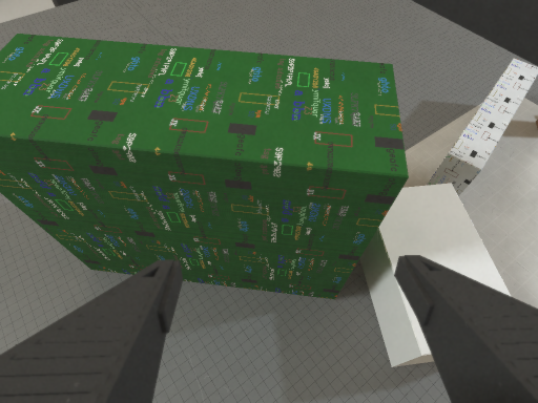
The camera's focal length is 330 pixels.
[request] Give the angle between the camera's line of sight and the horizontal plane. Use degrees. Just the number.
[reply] 57
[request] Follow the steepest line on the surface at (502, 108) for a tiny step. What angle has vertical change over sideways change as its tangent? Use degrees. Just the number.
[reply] 0
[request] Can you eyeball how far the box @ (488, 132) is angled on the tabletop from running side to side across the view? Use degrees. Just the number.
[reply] 51
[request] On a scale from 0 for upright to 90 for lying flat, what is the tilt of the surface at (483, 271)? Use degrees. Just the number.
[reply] 90
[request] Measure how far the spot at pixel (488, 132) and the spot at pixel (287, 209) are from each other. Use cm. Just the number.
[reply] 28.1
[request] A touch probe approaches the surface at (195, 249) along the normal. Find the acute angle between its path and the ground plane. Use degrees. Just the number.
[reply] 0
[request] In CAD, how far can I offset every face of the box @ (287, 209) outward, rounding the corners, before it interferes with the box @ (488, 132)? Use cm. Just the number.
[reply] 11.0
